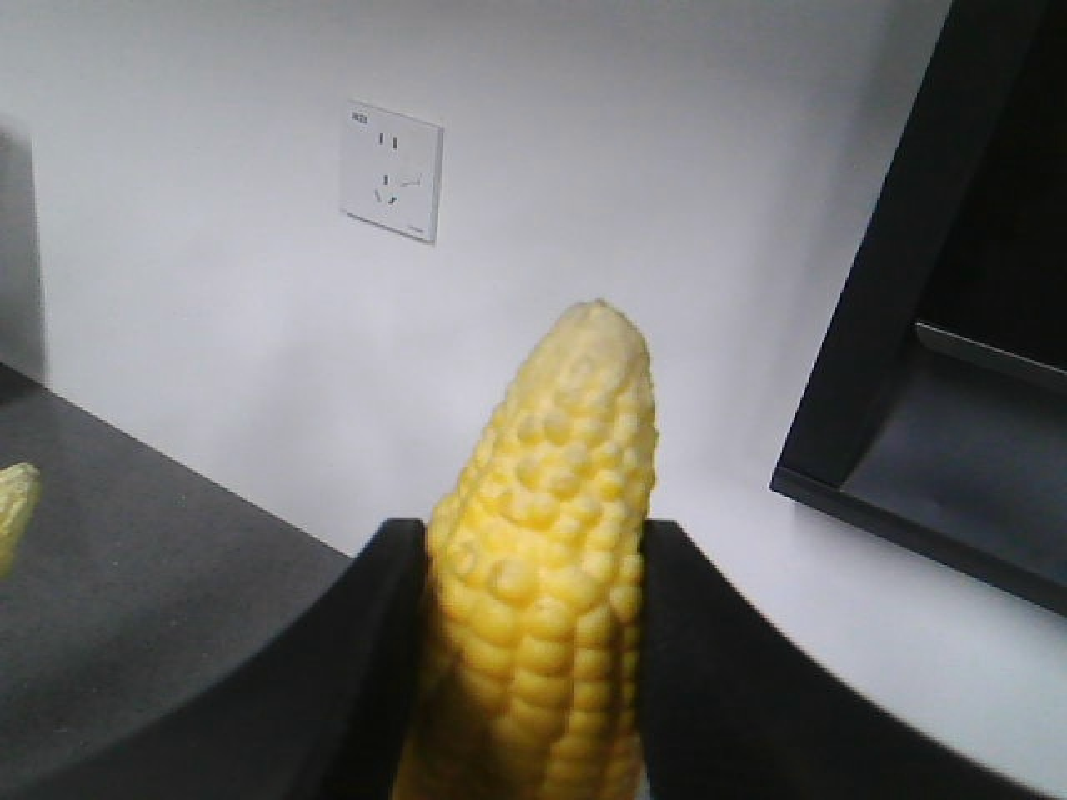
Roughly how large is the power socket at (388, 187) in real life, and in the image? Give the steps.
Actual size: about 8.9 cm
Opposite edges: (386, 227), (394, 113)
Size in pixels = sqrt((394 - 386)^2 + (227 - 113)^2) = 114 px
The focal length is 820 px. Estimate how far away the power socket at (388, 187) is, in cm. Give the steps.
Depth = focal length * actual size / size in pixels = 820 * 8.9 / 114 = 64.0 cm
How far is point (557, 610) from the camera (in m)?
0.094
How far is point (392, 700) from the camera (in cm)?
7.2
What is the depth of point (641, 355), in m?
0.111
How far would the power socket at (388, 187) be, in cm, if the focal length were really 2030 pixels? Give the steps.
Depth = focal length * actual size / size in pixels = 2030 * 8.9 / 114 = 158.5 cm
